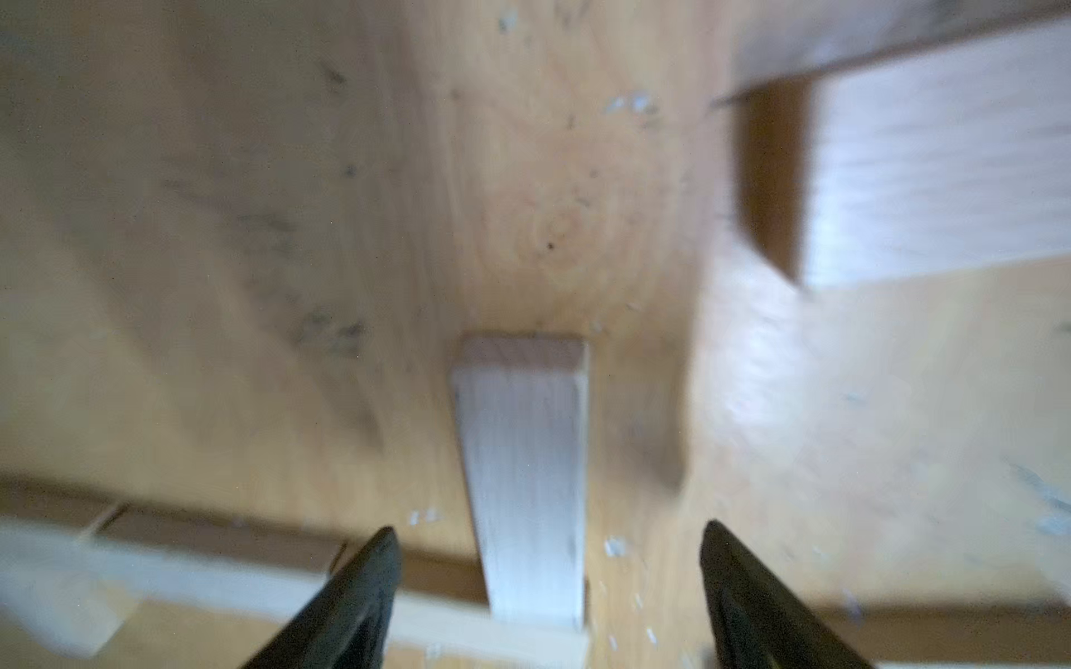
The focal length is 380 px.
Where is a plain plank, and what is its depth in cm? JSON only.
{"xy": [519, 379], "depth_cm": 7.6}
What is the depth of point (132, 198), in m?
0.084
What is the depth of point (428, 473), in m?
0.113
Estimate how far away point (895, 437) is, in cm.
8.6
